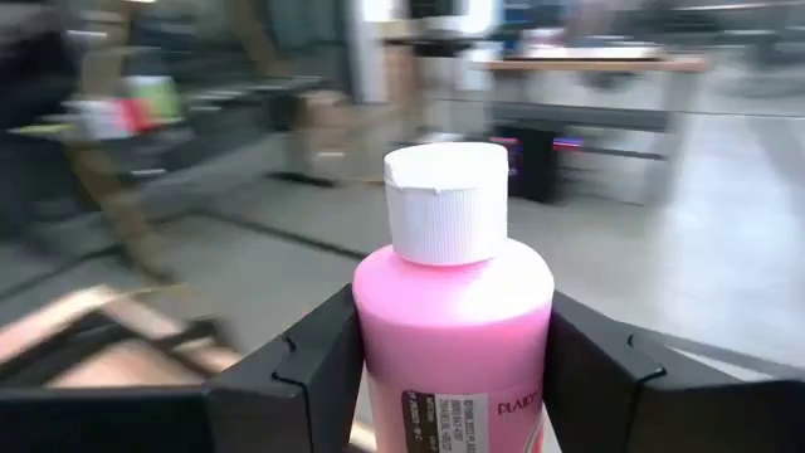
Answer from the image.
- x, y, z in centimetres of the pink bottle relative to the camera (x right, y down, z forward)?
= (0.9, 1.3, 8.5)
